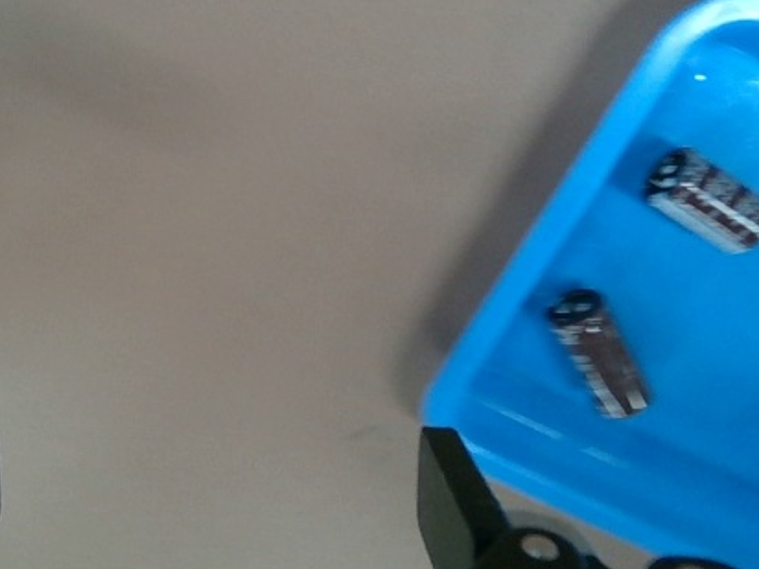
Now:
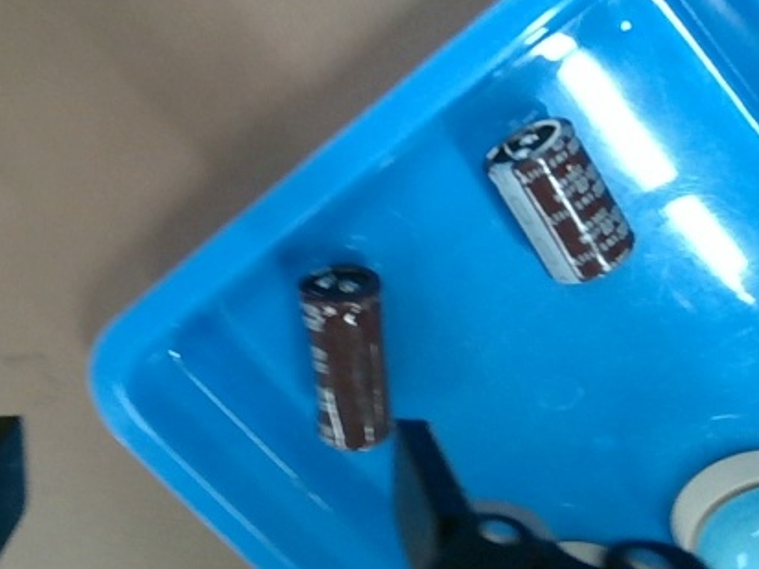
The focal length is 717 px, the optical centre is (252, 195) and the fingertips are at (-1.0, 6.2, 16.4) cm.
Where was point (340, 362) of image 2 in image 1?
[600, 359]
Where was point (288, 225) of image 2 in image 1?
[526, 281]
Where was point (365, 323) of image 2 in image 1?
[607, 327]
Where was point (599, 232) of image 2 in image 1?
[747, 214]
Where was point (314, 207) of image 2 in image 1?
[540, 264]
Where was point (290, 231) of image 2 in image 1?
[528, 285]
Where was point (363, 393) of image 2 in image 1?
[623, 374]
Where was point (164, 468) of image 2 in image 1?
[499, 473]
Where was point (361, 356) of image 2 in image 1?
[613, 349]
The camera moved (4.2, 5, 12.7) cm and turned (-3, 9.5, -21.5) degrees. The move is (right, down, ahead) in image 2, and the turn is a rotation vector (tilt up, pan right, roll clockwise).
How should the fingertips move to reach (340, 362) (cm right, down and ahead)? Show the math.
Match in image 1: (600, 359)
Lens distortion: small
With the camera's turn undone = (600, 359) rotated by (3, -9.5, 21.5) degrees = (392, 399)
Shift in x = 392 - 340 = 52 px
Pixels from centre = 392 - 252 = 140 px
Depth = (focal length · move right - pixels from centre · move ahead) / shift = (717 · 4.2 - 140 · 12.7) / 52 = (3011.4 - 1778) / 52 = 1233.4 / 52 = 23.7 cm
Right of the camera = (x - centre x) · depth / focal length = (340 - 252) · 23.7 / 717 = 2.9 cm
Down from the camera = (y - centre y) · depth / focal length = (362 - 195) · 23.7 / 717 = 5.5 cm
Offset = (right, down, depth) - fingertips = (2.9, 5.5, 23.7) - (-1.0, 6.2, 16.4) = (3.9, -0.7, 7.3) cm
Between the fingers? no
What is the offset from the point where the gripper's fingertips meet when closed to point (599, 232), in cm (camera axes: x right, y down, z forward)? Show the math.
Match in image 1: (747, 214)
Lens distortion: small
With the camera's turn undone = (747, 214) rotated by (3, -9.5, 21.5) degrees = (559, 320)
Shift in y = 320 - 232 = 88 px
Pixels from centre = 320 - 195 = 125 px
Depth = (focal length · move down - pixels from centre · move ahead) / shift = (717 · 5 - 125 · 12.7) / 88 = (3585 - 1587.5) / 88 = 1997.5 / 88 = 22.7 cm
Right of the camera = (x - centre x) · depth / focal length = (599 - 252) · 22.7 / 717 = 11.0 cm
Down from the camera = (y - centre y) · depth / focal length = (232 - 195) · 22.7 / 717 = 1.2 cm
Offset = (right, down, depth) - fingertips = (11.0, 1.2, 22.7) - (-1.0, 6.2, 16.4) = (12.0, -5.0, 6.3) cm
Between the fingers? no
